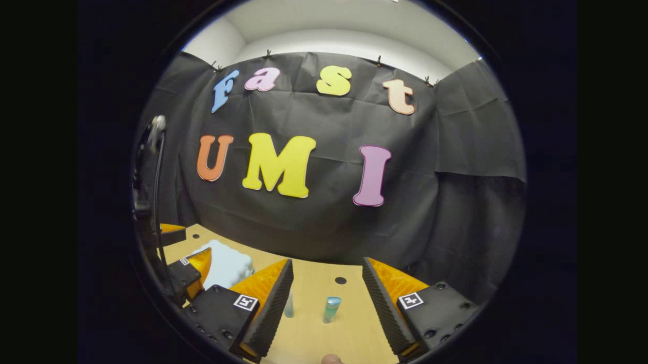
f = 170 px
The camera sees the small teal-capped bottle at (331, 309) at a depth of 13.9 inches.
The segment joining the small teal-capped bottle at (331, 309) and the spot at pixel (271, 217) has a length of 23.0 inches.
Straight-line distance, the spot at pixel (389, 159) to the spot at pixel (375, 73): 26.7 inches.
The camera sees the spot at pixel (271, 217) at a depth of 32.1 inches.
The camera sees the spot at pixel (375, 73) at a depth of 33.9 inches.
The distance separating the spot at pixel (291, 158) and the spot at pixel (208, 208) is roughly 25.5 inches.
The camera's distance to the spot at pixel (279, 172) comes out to 32.0 inches.
